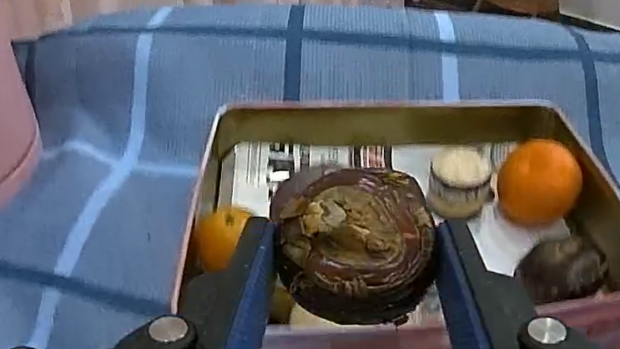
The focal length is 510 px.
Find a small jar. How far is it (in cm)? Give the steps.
Pixel: (460, 171)
Edge pixels: (429, 182), (490, 184)
Apparent span = sqrt((490 - 429)^2 + (184 - 182)^2) = 61 px
Physical span ≈ 3.2 cm
Depth = focal length * physical span / apparent span = 510 * 3.2 / 61 = 26.8 cm
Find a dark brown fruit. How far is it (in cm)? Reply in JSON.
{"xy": [357, 257], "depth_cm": 10.6}
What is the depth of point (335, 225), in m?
0.109
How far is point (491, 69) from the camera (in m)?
0.340
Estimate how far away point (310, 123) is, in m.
0.294
